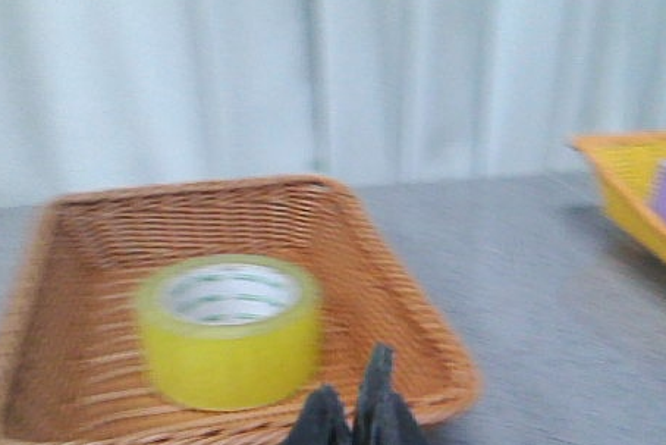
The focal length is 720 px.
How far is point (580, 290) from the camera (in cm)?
59.7
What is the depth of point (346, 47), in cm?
73.7
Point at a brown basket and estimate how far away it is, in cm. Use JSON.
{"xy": [65, 419], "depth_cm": 40.6}
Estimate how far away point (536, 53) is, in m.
0.80
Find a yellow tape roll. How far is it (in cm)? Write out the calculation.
Location: (248, 353)
Opposite edges: (140, 331), (320, 331)
Apparent size = 320 - 140 = 180 px
Actual size ~ 10.5 cm
Distance from the camera = focal length * actual size / apparent size = 720 * 10.5 / 180 = 42.0 cm
